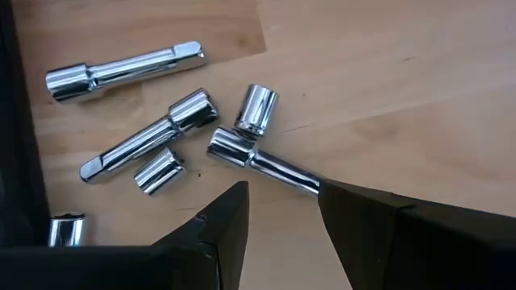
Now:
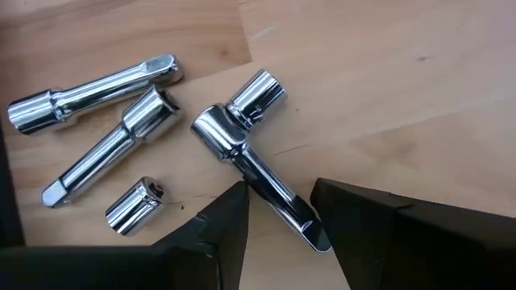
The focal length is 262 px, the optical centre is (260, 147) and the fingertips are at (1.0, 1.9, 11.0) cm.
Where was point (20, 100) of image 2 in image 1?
[57, 69]
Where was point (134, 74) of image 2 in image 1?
[163, 56]
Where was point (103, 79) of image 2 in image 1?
[135, 58]
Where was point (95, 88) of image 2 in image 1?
[127, 65]
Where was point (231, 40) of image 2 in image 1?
[248, 31]
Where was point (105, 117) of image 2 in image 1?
[130, 92]
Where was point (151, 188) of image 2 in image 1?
[176, 155]
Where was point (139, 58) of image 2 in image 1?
[163, 40]
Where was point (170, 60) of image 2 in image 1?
[197, 47]
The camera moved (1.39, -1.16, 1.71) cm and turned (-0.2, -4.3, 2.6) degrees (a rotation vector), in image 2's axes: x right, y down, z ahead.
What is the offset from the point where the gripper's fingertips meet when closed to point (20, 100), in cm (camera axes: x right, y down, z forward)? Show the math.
Same point in image 1: (57, 69)
Lens distortion: small
Corrected for the turn = (57, 69) rotated by (0.2, 4.3, -2.6) degrees = (84, 81)
Disparity in x = 84 − 20 = 64 px
Pixels from centre = 84 − 260 = -176 px
Depth = (focal length × move right − pixels from centre × move ahead) / disparity = (262 × 1.39 − (-176) × 1.71) / 64 = (364.18 − (-300.96)) / 64 = 665.14 / 64 = 10.4 cm
Right of the camera = (x − centre x) × depth / focal length = (20 − 260) × 10.4 / 262 = -9.5 cm
Down from the camera = (y − centre y) × depth / focal length = (100 − 147) × 10.4 / 262 = -1.9 cm
Offset = (right, down, depth) − fingertips = (-9.5, -1.9, 10.4) − (1.0, 1.9, 11.0) = (-10.5, -3.8, -0.6) cm
Is that point where the fingertips would close? no
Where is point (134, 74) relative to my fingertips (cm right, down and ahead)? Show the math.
Same point in image 1: (163, 56)
Lens distortion: small
Corrected for the turn = (163, 56) rotated by (0.2, 4.3, -2.6) degrees = (181, 61)
Disparity in x = 181 − 134 = 47 px
Pixels from centre = 181 − 260 = -79 px
Depth = (focal length × move right − pixels from centre × move ahead) / disparity = (262 × 1.39 − (-79) × 1.71) / 47 = (364.18 − (-135.09)) / 47 = 499.27 / 47 = 10.6 cm
Right of the camera = (x − centre x) × depth / focal length = (134 − 260) × 10.6 / 262 = -5.1 cm
Down from the camera = (y − centre y) × depth / focal length = (74 − 147) × 10.6 / 262 = -3.0 cm
Offset = (right, down, depth) − fingertips = (-5.1, -3.0, 10.6) − (1.0, 1.9, 11.0) = (-6.1, -4.9, -0.4) cm
Is that point where the fingertips would close? no
